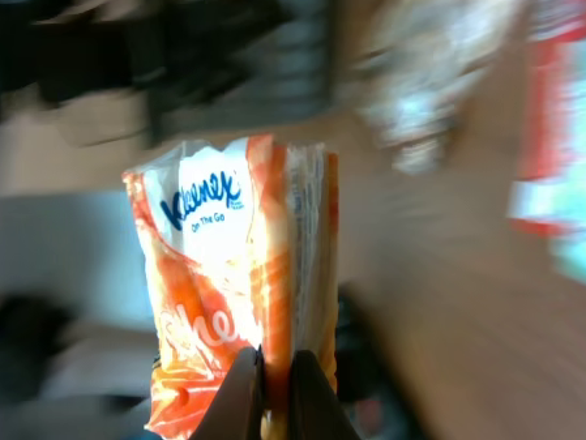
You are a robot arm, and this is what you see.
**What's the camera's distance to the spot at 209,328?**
106 mm

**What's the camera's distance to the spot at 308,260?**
91 mm

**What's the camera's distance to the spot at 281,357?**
82 mm

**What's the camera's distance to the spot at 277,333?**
82 mm

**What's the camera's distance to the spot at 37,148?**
773 mm

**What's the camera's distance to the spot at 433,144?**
368 mm

